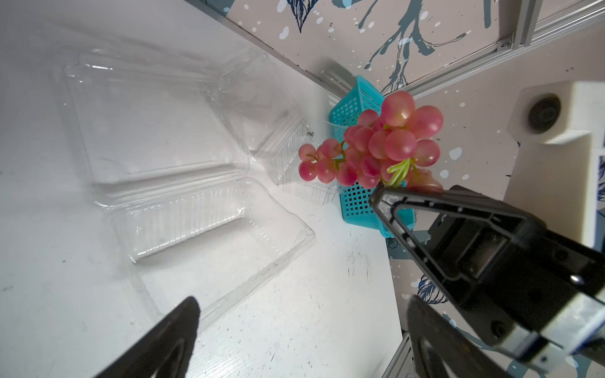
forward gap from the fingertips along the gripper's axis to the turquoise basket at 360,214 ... 13 in
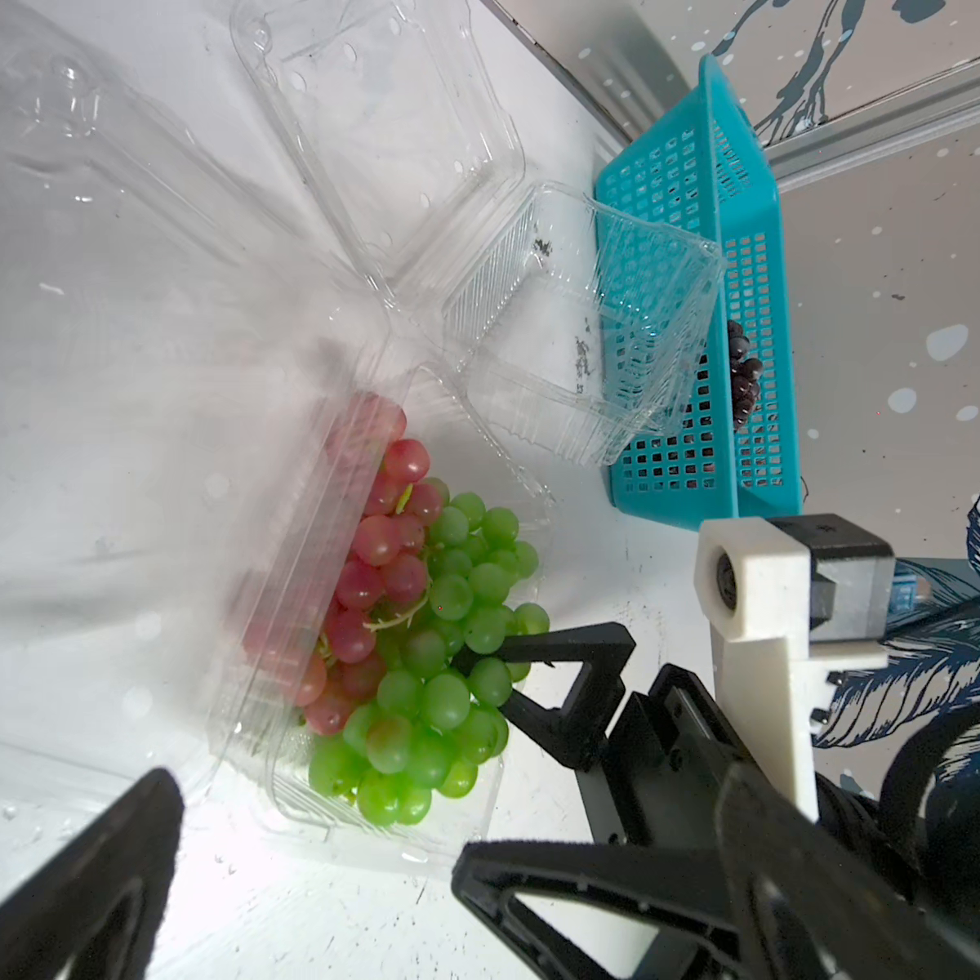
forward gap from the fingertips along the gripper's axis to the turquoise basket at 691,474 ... 12 in
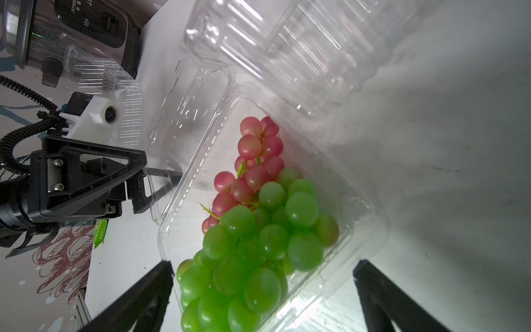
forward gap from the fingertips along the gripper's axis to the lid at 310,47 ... 5 in
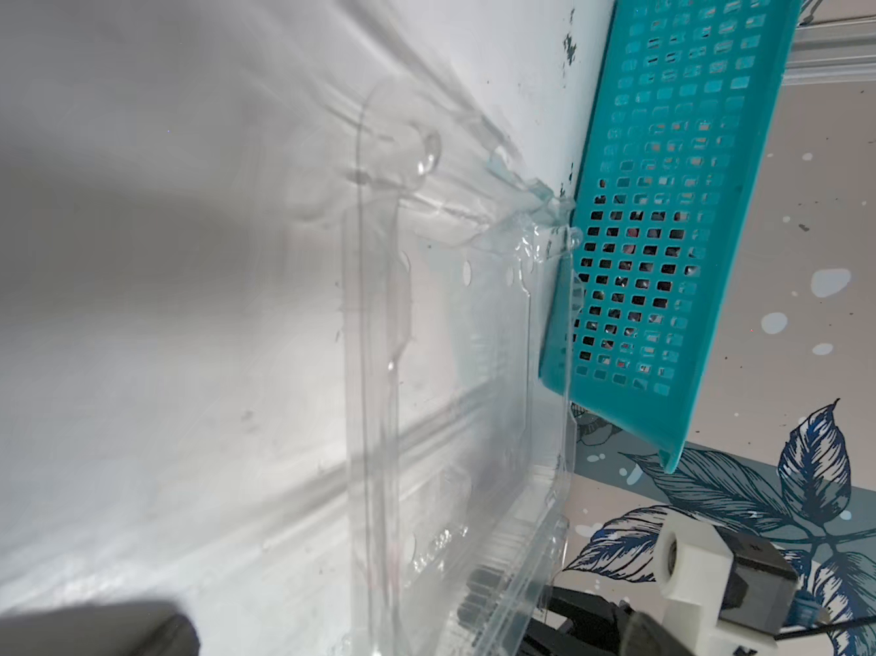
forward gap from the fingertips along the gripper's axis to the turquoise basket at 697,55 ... 11 in
